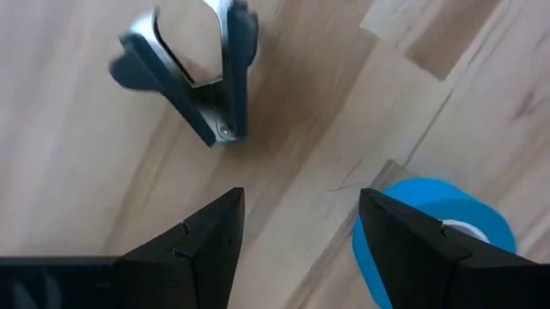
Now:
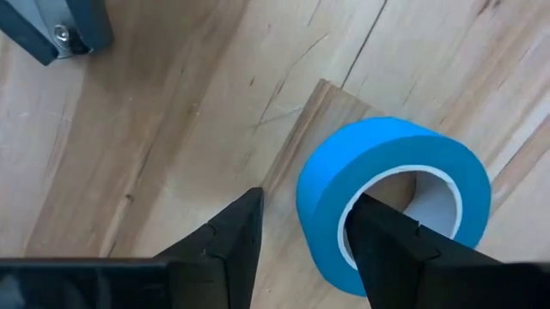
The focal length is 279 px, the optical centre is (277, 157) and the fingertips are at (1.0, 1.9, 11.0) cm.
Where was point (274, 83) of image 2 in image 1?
[355, 160]
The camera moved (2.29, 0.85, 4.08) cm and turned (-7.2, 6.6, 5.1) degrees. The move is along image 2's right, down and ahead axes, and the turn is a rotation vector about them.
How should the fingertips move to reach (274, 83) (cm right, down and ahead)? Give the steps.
Same point in image 1: (355, 160)
Lens distortion: small
Without the rotation = (355, 160) rotated by (7.2, -6.6, -5.1) degrees = (320, 120)
Shift in x = 320 - 274 = 46 px
Pixels from centre = 320 - 277 = 43 px
Depth = (focal length × move right - pixels from centre × move ahead) / shift = (279 × 2.29 - 43 × 4.08) / 46 = (638.91 - 175.44) / 46 = 463.47 / 46 = 10.1 cm
Right of the camera = (x - centre x) × depth / focal length = (274 - 277) × 10.1 / 279 = -0.1 cm
Down from the camera = (y - centre y) × depth / focal length = (83 - 157) × 10.1 / 279 = -2.7 cm
From the fingertips = (right, down, depth) - fingertips = (-0.1, -2.7, 10.1) - (1.0, 1.9, 11.0) = (-1.1, -4.6, -0.9) cm
If I closed now, would that point be between the fingertips? no
